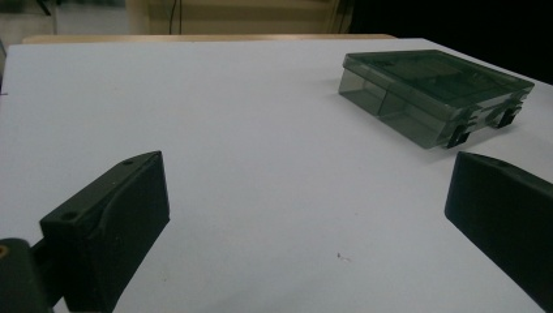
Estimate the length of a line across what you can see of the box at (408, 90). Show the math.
Physical size ≈ 20.7 cm
Endpoints: (343, 68), (507, 125)
Size in the image = √((507 - 343)² + (125 - 68)²) = 174 px
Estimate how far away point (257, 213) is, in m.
0.173
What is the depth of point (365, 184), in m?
0.212
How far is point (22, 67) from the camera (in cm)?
26.7
